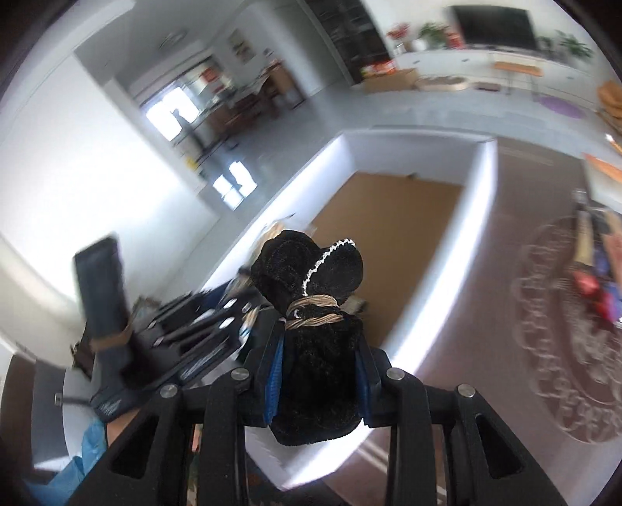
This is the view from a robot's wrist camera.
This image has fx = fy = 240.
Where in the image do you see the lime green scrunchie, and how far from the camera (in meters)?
I can't spot any lime green scrunchie.
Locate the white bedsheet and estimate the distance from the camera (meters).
I can't spot any white bedsheet.
Determine whether the spot at pixel (178, 408) is positioned farther from the camera than the spot at pixel (378, 227). Yes or no?
no
Between the spot at pixel (303, 82) and the black pouch, which is further from where the shot was taken? Reply in plain English.
Ranking the black pouch and the spot at pixel (303, 82) by depth, the farther comes out as the spot at pixel (303, 82).
